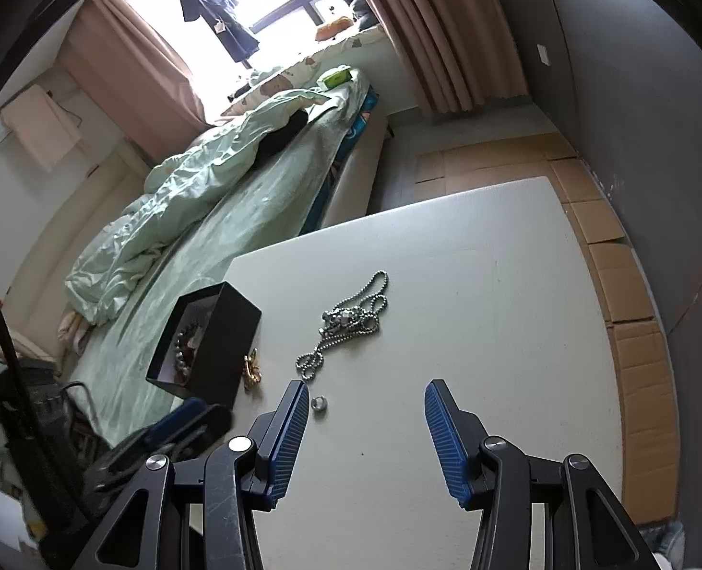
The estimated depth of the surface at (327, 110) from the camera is 83.6cm.
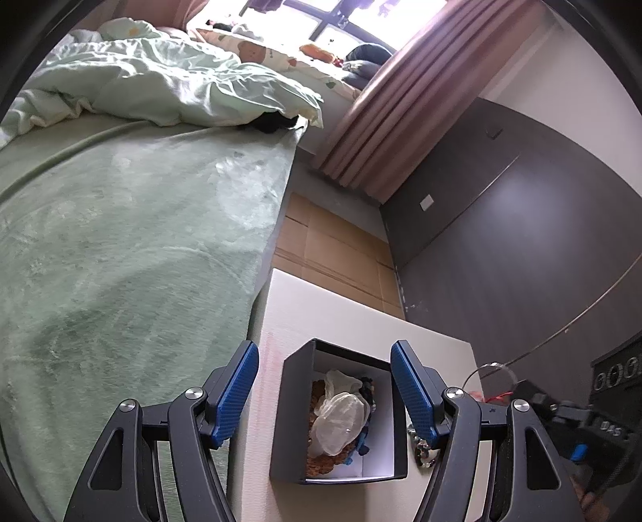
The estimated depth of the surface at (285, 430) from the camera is 15.8cm.
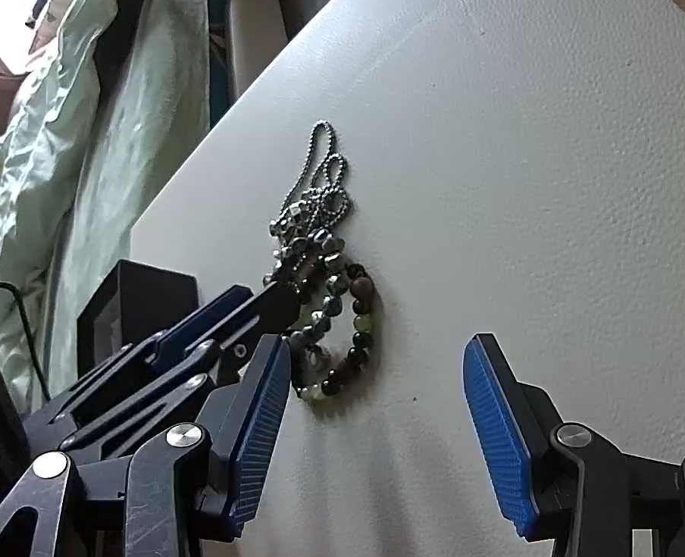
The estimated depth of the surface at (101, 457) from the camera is 12.2cm.
